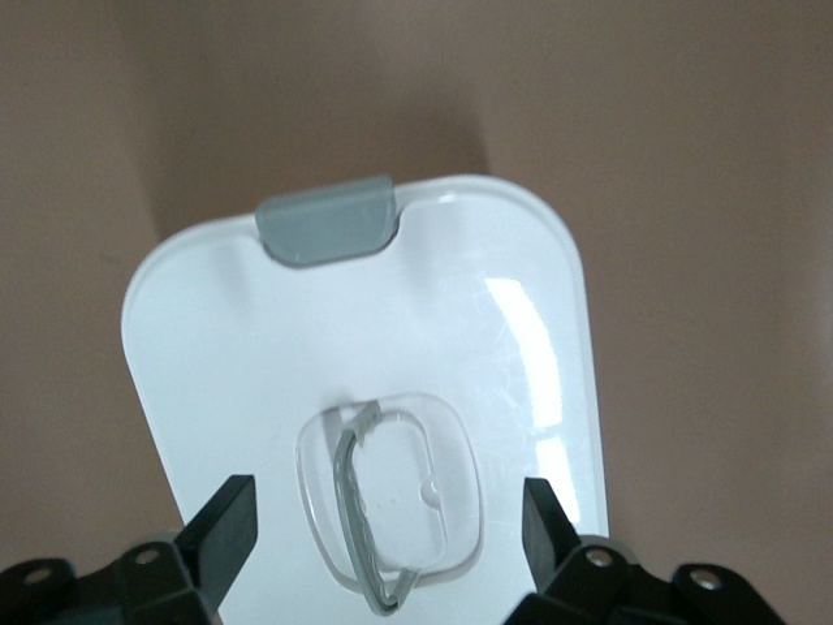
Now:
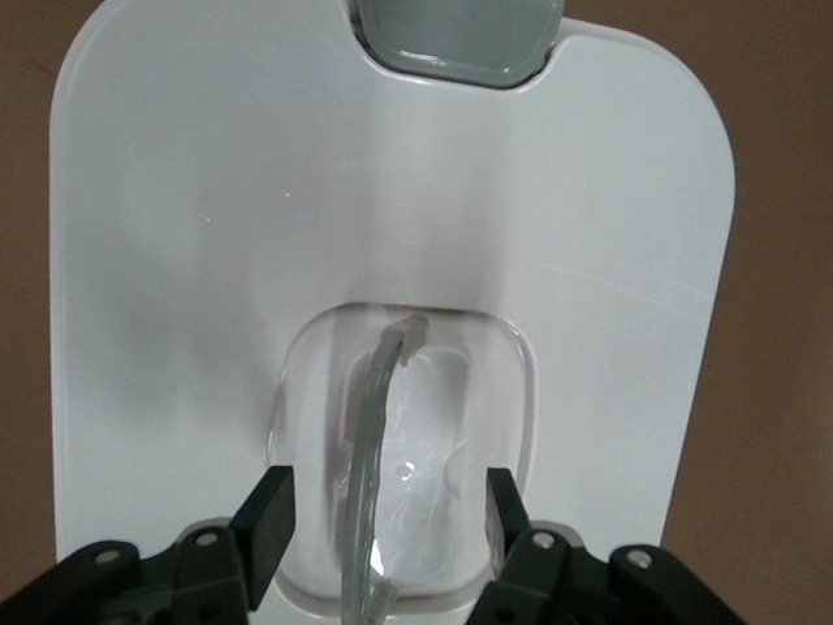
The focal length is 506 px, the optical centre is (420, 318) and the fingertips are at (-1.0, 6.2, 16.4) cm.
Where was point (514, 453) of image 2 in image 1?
[469, 473]
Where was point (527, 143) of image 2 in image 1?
[405, 278]
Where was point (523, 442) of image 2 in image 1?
[472, 464]
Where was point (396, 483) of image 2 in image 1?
[390, 509]
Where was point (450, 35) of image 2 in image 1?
[327, 234]
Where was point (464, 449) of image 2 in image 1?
[430, 478]
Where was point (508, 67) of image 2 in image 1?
[373, 239]
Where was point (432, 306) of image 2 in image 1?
[378, 398]
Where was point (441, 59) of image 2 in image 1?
[327, 249]
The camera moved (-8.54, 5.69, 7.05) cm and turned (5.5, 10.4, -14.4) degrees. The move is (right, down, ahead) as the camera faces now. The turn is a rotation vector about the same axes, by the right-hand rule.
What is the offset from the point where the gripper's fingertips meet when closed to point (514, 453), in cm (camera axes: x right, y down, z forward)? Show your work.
Same point in image 1: (469, 473)
Lens distortion: small
With the camera's turn undone = (469, 473) rotated by (-5.5, -10.4, 14.4) degrees = (330, 525)
Disparity in x = 330 - 514 = -184 px
Pixels from centre = 330 - 420 = -90 px
Depth = (focal length * move right - pixels from centre * move ahead) / disparity = (506 * (-8.54) - (-90) * 7.05) / (-184) = (-4321.24 - (-634.5)) / (-184) = -3686.74 / (-184) = 20.0 cm
Right of the camera = (x - centre x) * depth / focal length = (514 - 420) * 20.0 / 506 = 3.7 cm
Down from the camera = (y - centre y) * depth / focal length = (453 - 318) * 20.0 / 506 = 5.3 cm
Offset = (right, down, depth) - fingertips = (3.7, 5.3, 20.0) - (-1.0, 6.2, 16.4) = (4.7, -0.9, 3.6) cm
If I closed now, would that point be between the fingertips? no
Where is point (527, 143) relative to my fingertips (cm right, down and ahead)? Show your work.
Same point in image 1: (405, 278)
Lens distortion: small
With the camera's turn undone = (405, 278) rotated by (-5.5, -10.4, 14.4) degrees = (317, 312)
Disparity in x = 317 - 527 = -210 px
Pixels from centre = 317 - 420 = -103 px
Depth = (focal length * move right - pixels from centre * move ahead) / disparity = (506 * (-8.54) - (-103) * 7.05) / (-210) = (-4321.24 - (-726.15)) / (-210) = -3595.09 / (-210) = 17.1 cm
Right of the camera = (x - centre x) * depth / focal length = (527 - 420) * 17.1 / 506 = 3.6 cm
Down from the camera = (y - centre y) * depth / focal length = (143 - 318) * 17.1 / 506 = -5.9 cm
Offset = (right, down, depth) - fingertips = (3.6, -5.9, 17.1) - (-1.0, 6.2, 16.4) = (4.6, -12.1, 0.7) cm
If I closed now, would that point be between the fingertips? no
